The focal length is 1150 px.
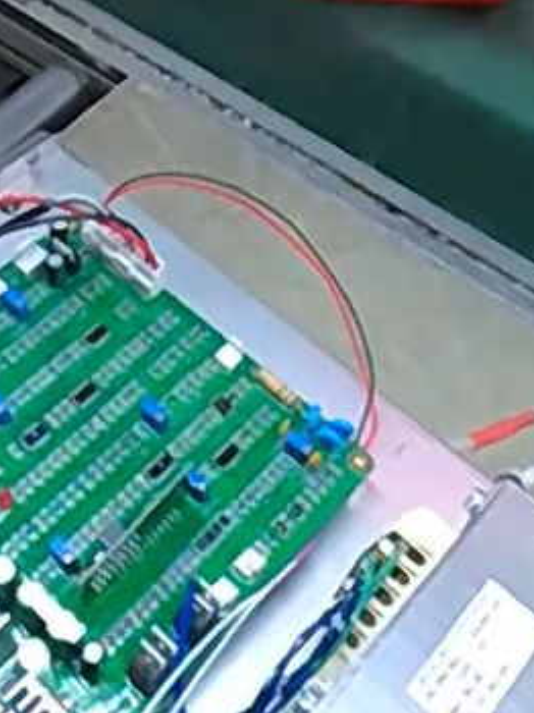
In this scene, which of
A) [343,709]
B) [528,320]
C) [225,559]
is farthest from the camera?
[528,320]

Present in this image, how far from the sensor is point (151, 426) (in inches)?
16.91

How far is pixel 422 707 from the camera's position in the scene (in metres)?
0.323

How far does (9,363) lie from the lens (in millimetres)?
441

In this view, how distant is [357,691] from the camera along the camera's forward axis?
1.061 ft

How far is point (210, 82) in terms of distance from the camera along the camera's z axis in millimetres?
875

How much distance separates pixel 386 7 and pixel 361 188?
17.2 cm

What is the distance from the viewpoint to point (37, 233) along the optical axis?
460 mm

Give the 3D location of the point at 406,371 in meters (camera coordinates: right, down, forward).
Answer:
(0.091, 0.009, 0.758)

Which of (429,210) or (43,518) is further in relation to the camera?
(429,210)

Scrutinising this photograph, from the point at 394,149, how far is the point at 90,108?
23.2cm

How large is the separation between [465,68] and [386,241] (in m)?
0.181

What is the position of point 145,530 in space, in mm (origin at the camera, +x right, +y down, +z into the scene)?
(-41, 58, 408)

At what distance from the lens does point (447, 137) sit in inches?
34.05

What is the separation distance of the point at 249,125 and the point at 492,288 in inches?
8.69

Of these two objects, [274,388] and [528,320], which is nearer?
[274,388]

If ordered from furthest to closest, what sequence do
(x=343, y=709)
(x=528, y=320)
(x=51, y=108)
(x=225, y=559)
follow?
1. (x=51, y=108)
2. (x=528, y=320)
3. (x=225, y=559)
4. (x=343, y=709)

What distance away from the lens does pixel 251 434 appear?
1.416 ft

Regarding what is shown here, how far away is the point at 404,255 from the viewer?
0.803m

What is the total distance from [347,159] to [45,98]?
0.788 ft

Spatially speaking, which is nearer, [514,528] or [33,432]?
[514,528]

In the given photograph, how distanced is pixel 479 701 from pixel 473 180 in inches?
23.06

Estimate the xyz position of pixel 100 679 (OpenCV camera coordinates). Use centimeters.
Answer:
(-5.2, 10.0, 38.6)
